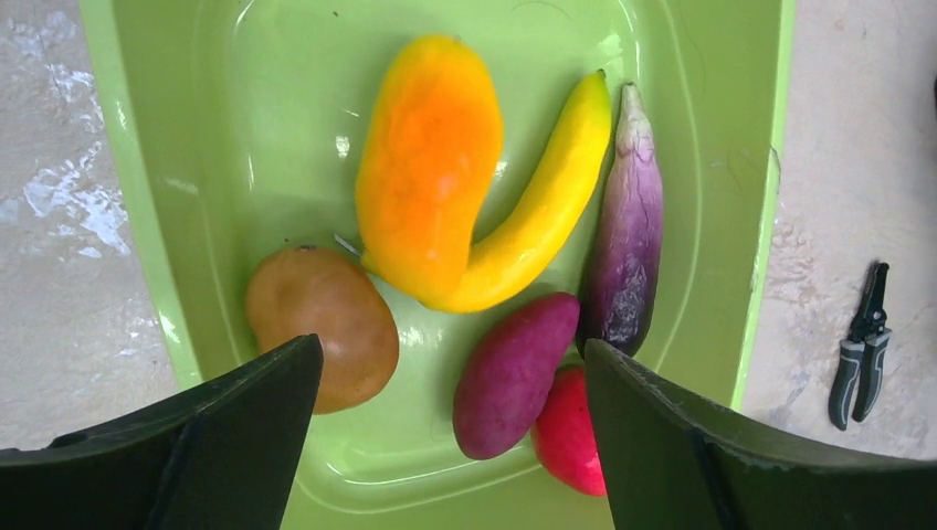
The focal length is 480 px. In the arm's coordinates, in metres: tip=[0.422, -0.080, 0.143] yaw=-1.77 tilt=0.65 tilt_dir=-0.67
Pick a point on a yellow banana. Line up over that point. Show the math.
Yellow banana: pixel (508, 258)
Spot straight below the gripper: (402, 277)
Offset right in the image ≈ 0.060 m
Offset up in the image ≈ 0.001 m
Image right, in the arm's axes = (cos(yaw), sin(yaw)) = (cos(-1.77), sin(-1.77)) = (-0.198, -0.980)
Image up, in the arm's axes = (-sin(yaw), cos(yaw)) = (0.980, -0.198)
Move = offset right × image right + offset up × image up = 0.060 × (-0.198, -0.980) + 0.001 × (0.980, -0.198) = (-0.011, -0.059) m
Goal = tip + move = (0.422, -0.080) + (-0.011, -0.059) = (0.411, -0.139) m
Length of the move = √((-0.011)² + (-0.059)²) = 0.060 m
Already lined up (within 0.02 m)? 0.060 ≥ 0.02, so no
